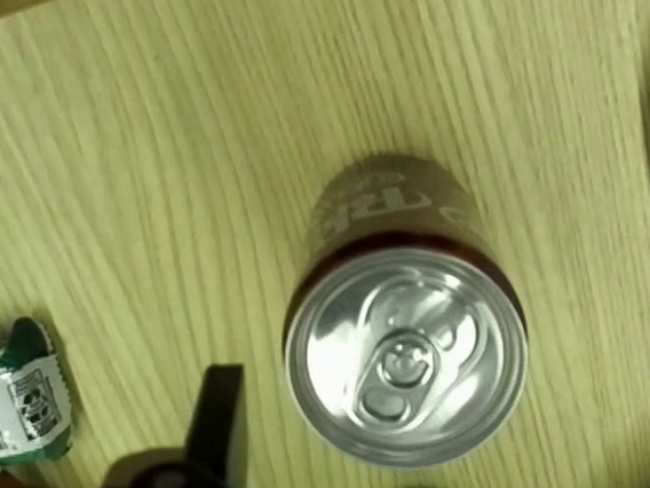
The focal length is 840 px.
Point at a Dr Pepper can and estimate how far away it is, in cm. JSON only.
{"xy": [404, 317], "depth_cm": 18.4}
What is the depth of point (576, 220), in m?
0.28
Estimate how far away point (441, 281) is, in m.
0.18
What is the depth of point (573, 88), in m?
0.26
